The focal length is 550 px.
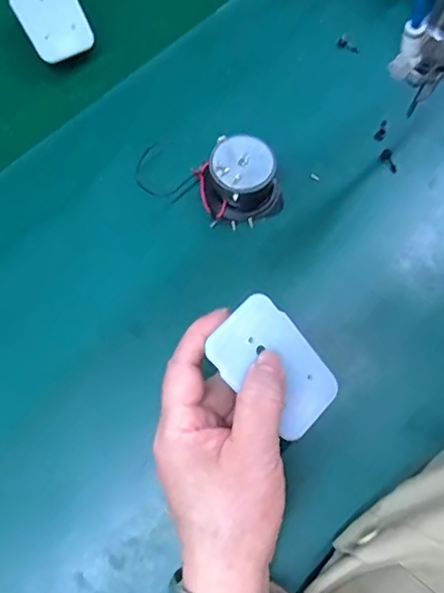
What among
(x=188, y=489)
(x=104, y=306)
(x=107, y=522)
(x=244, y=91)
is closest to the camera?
(x=188, y=489)

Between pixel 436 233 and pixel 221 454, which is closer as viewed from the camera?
pixel 221 454

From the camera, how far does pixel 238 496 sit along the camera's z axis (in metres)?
0.241

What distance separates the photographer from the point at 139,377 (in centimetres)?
35.8

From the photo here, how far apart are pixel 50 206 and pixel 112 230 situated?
0.160ft

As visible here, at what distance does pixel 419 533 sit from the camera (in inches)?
9.88

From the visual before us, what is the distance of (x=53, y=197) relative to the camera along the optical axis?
0.389 m

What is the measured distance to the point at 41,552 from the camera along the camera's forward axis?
1.062ft

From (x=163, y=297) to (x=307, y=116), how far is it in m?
0.178

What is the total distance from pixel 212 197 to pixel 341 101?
130 millimetres

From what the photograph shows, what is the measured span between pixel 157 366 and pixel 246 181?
0.442 ft

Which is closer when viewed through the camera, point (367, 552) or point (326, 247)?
point (367, 552)

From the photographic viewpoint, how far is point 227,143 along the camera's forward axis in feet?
1.201

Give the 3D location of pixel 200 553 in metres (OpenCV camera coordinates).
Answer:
(-0.009, 0.114, 0.243)

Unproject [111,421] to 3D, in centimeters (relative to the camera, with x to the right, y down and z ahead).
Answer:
(-7.0, 7.9, 34.8)

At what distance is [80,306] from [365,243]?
201 millimetres

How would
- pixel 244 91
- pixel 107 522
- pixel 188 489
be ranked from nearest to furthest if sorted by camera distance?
pixel 188 489 < pixel 107 522 < pixel 244 91

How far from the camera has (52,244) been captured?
1.248 feet

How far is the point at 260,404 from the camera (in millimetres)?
252

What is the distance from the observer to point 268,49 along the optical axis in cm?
43.3

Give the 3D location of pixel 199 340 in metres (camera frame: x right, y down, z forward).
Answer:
(-0.012, 0.022, 0.280)

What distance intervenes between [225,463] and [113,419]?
4.84 inches

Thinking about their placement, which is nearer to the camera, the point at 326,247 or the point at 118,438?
the point at 118,438
